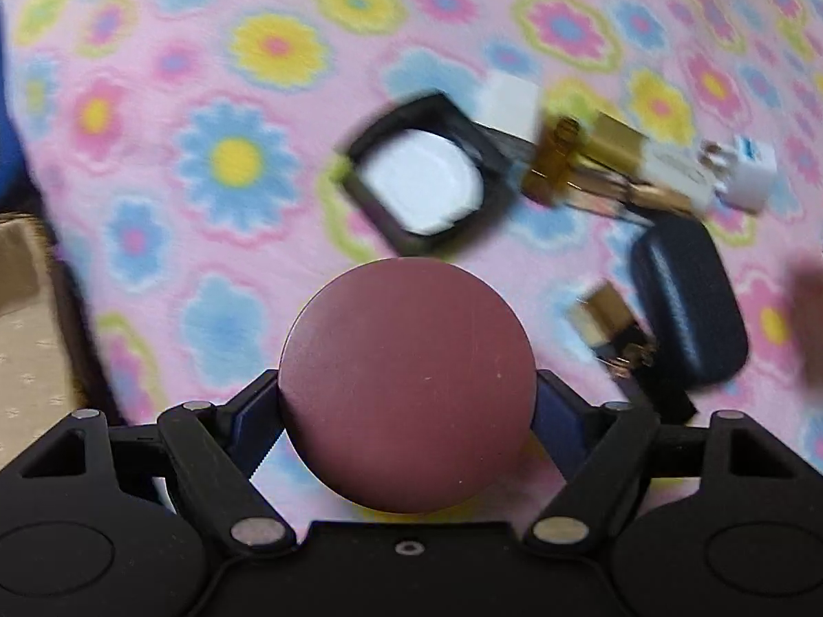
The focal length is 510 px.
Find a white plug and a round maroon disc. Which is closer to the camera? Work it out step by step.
White plug: pixel (745, 170), depth: about 24.6 cm
Round maroon disc: pixel (404, 384), depth: about 12.7 cm
Depths: 12.7 < 24.6
Answer: round maroon disc
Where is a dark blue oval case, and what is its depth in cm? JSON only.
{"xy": [687, 308], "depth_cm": 21.0}
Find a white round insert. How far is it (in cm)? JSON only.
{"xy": [425, 174], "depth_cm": 24.1}
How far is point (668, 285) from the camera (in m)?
0.217
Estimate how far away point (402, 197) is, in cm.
23.5
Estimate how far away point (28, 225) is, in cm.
26.9
